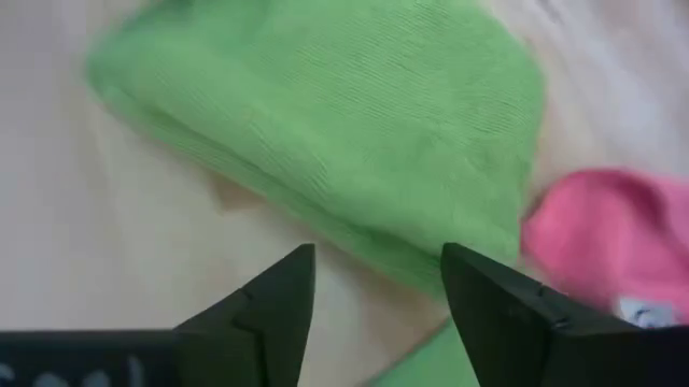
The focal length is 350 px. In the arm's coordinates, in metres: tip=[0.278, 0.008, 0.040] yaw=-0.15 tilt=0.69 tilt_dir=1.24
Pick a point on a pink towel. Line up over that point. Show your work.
Pink towel: pixel (608, 242)
Where the gripper would land: (349, 273)
Error right in the picture ≈ 0.128 m
Error up in the picture ≈ 0.016 m
Picture right, in the arm's axes = (cos(yaw), sin(yaw)) = (cos(-0.15), sin(-0.15)) = (0.989, -0.149)
Picture up, in the arm's axes = (-sin(yaw), cos(yaw)) = (0.149, 0.989)
Move = error right * picture right + error up * picture up = 0.128 * (0.989, -0.149) + 0.016 * (0.149, 0.989) = (0.129, -0.003) m
Target = tip + move = (0.278, 0.008) + (0.129, -0.003) = (0.407, 0.005) m
Distance to move = sqrt(0.129^2 + (-0.003)^2) = 0.129 m
Lined up before moving (within 0.02 m)? 0.129 >= 0.02, so no
